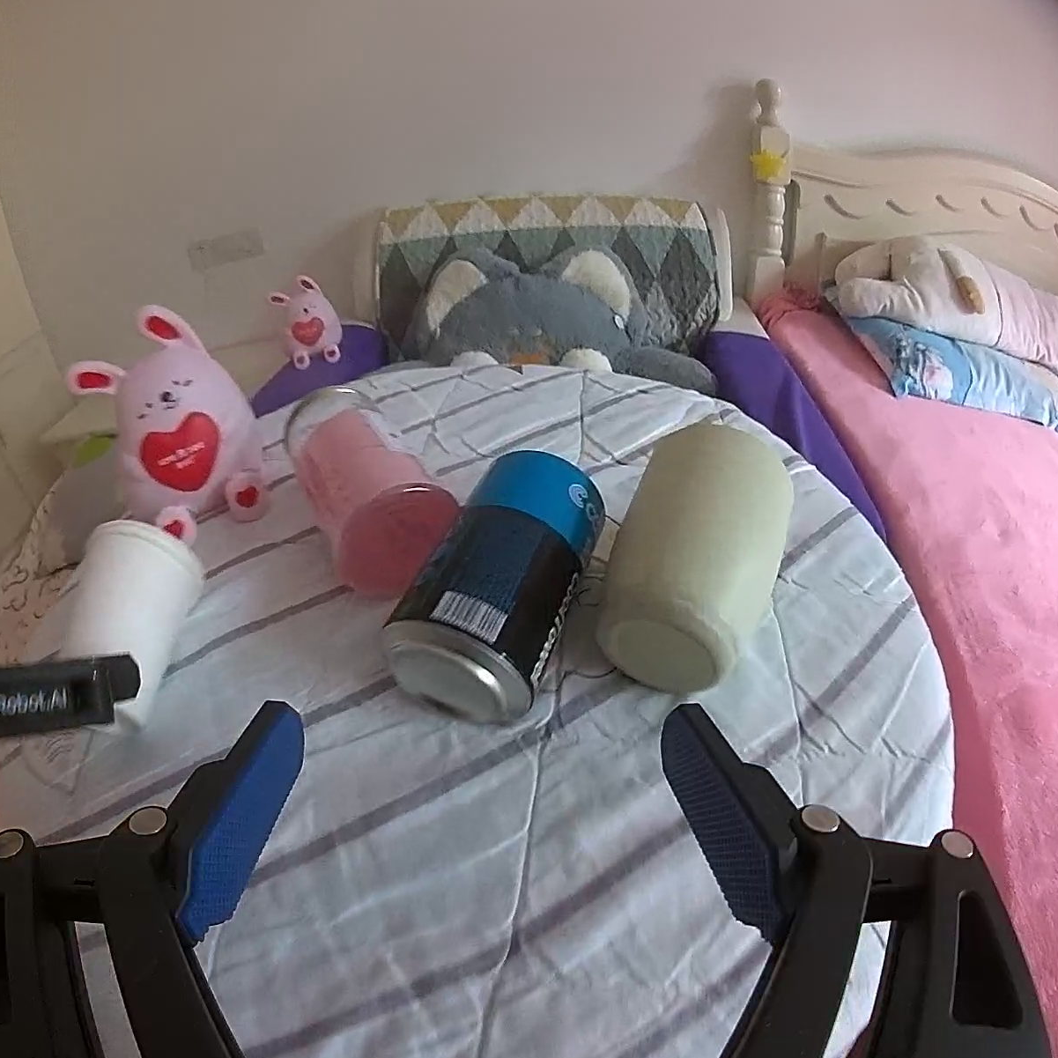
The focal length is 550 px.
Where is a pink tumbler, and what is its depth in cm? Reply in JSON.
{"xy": [380, 507], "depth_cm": 24.6}
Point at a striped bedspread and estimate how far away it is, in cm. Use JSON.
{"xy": [472, 917], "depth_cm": 16.2}
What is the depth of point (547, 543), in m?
0.219
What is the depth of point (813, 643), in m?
0.225
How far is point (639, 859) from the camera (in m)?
0.169
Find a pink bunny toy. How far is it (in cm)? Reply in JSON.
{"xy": [188, 435], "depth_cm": 31.3}
